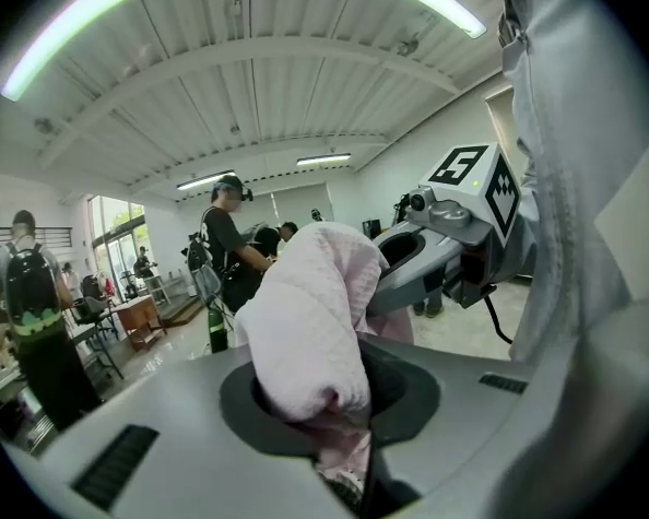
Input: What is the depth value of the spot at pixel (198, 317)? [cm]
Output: 280.4 centimetres.
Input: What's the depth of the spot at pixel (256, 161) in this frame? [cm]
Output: 306.2 centimetres.
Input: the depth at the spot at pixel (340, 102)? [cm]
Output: 180.4 centimetres.
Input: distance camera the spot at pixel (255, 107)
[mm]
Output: 1558 millimetres.
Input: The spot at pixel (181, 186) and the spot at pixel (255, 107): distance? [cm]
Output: 202.4 centimetres.
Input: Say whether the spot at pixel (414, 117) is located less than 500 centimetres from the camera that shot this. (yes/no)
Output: Yes.
